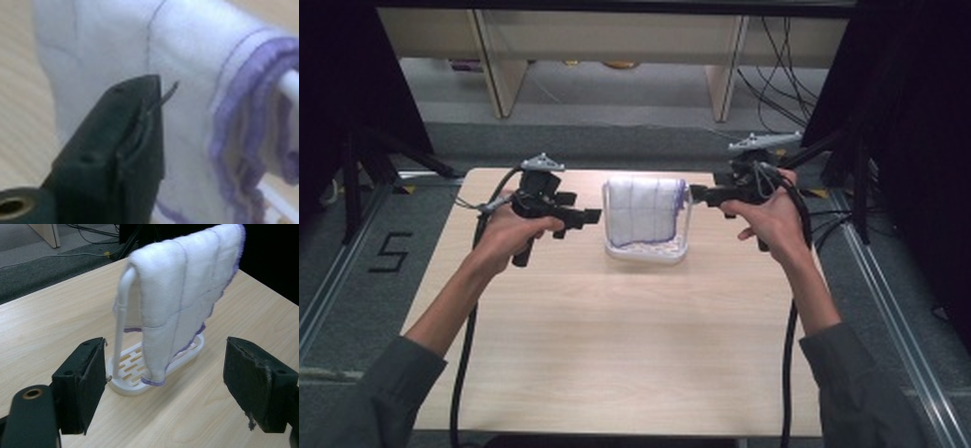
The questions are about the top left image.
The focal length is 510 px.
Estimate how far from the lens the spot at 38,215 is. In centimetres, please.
about 6.7 centimeters
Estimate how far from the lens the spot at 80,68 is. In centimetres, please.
about 22.9 centimeters
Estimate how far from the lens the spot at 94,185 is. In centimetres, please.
about 7.1 centimeters
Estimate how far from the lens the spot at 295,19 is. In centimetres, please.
about 41.5 centimeters
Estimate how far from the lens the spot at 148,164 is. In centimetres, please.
about 8.7 centimeters
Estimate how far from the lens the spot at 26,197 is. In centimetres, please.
about 7.1 centimeters
